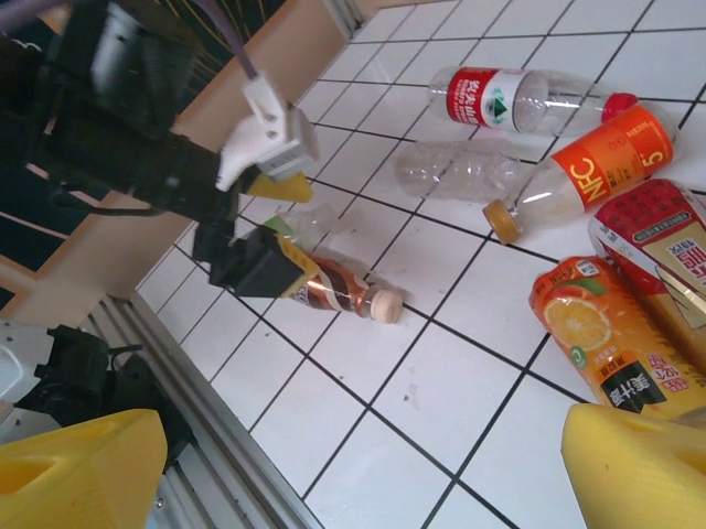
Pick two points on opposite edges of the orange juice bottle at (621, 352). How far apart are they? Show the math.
True size ≈ 11.6 cm
Endpoints: (551, 270), (675, 416)
Size in pixels = sqrt((675 - 551)^2 + (416 - 270)^2) = 192 px
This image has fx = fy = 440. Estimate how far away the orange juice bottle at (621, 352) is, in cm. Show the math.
Depth = focal length * true size / size in pixels = 440 * 11.6 / 192 = 26.6 cm
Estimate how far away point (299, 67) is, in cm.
87.4
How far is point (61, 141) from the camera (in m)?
0.263
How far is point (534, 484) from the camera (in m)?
0.301
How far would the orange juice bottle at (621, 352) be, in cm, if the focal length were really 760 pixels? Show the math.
Depth = focal length * true size / size in pixels = 760 * 11.6 / 192 = 45.9 cm
